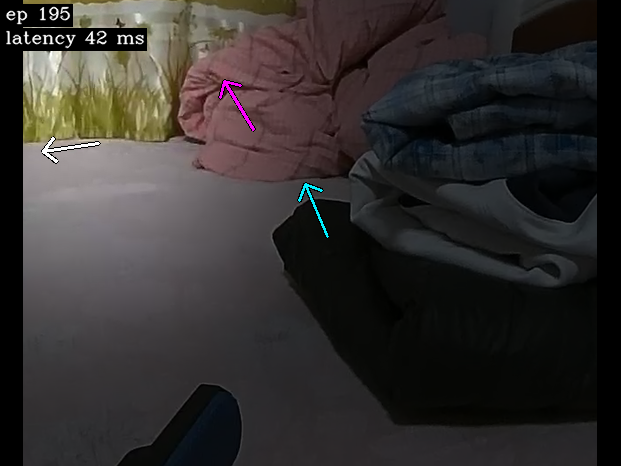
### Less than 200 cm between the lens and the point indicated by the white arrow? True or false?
true

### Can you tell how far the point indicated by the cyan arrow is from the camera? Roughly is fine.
87 cm

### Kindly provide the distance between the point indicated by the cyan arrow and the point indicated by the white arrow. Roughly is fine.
60 cm

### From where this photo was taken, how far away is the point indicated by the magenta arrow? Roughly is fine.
108 cm

